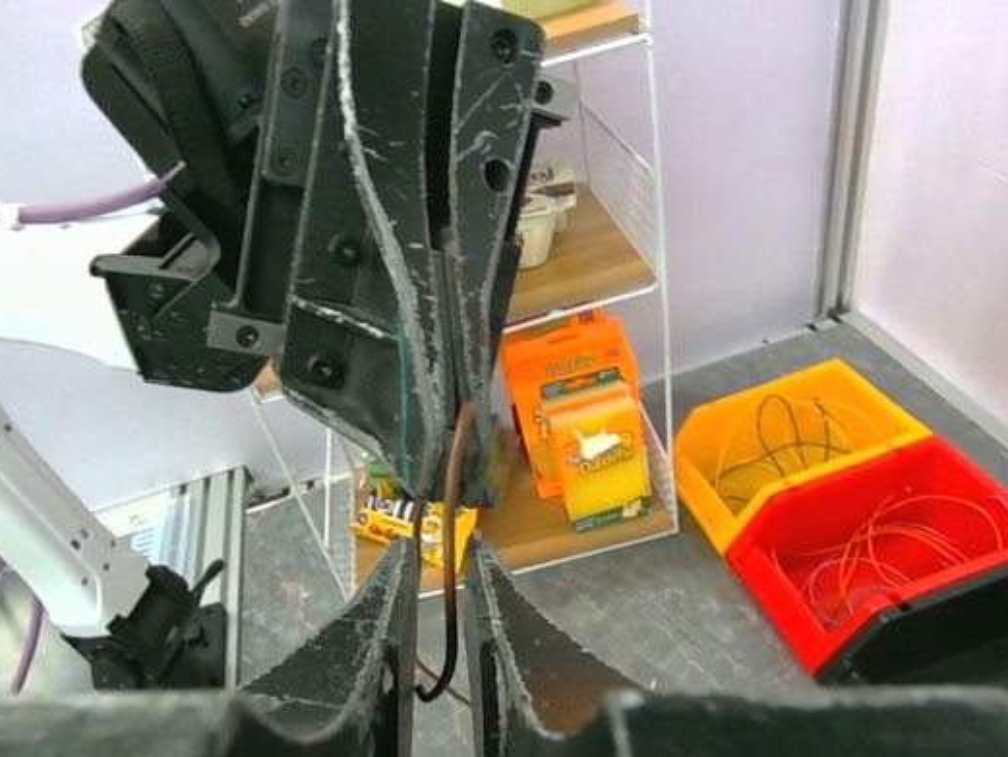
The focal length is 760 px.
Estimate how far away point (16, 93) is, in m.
0.62
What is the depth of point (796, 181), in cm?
78.9
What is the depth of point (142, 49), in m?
0.23
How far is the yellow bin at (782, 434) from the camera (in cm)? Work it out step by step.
Real span: about 18.5 cm
Edges: (680, 497), (873, 386)
Span in the image = sqrt((873 - 680)^2 + (497 - 386)^2) = 223 px
Distance from the camera = focal length * real span / span in the image = 760 * 18.5 / 223 = 63.0 cm
